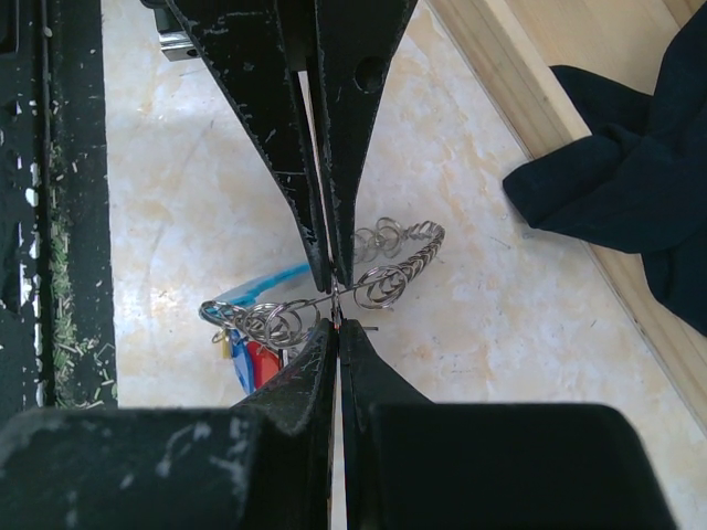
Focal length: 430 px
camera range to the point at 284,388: 91mm
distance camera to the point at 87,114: 303mm
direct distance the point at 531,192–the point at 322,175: 247mm
